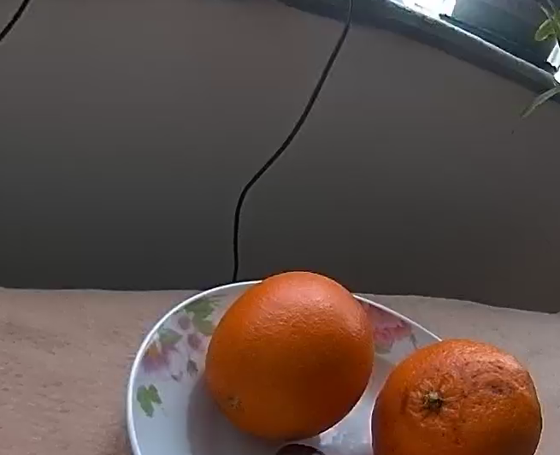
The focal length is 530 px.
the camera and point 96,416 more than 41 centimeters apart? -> No
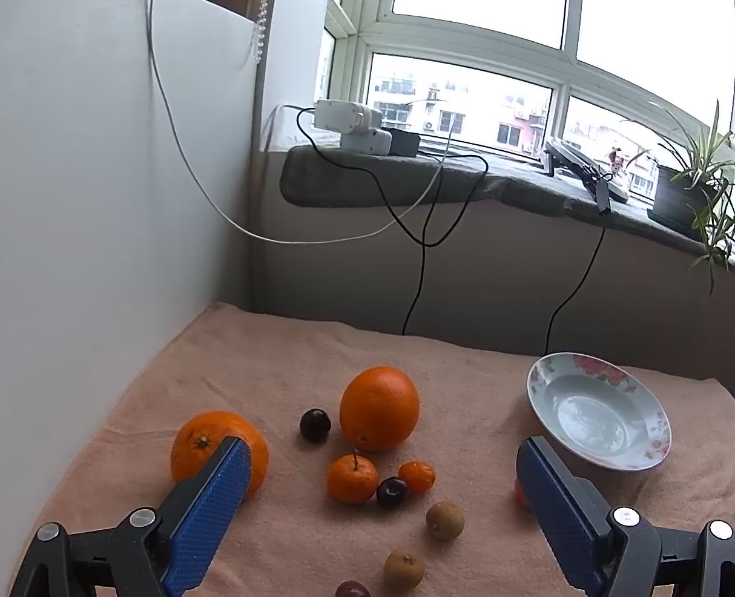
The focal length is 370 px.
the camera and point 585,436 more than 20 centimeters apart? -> Yes
